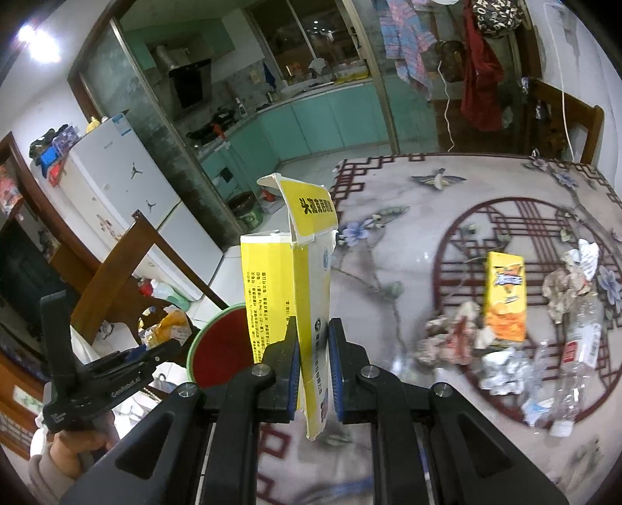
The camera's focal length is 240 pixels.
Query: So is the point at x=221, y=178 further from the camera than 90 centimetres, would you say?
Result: Yes
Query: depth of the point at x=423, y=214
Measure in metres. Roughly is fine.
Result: 0.41 metres
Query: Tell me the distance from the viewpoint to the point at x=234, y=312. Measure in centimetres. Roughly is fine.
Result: 55 centimetres
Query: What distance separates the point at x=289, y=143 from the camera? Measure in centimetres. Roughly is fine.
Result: 255 centimetres
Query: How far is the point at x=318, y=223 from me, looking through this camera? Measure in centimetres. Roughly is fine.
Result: 11 centimetres
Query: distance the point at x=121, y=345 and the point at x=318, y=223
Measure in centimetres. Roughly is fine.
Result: 263 centimetres
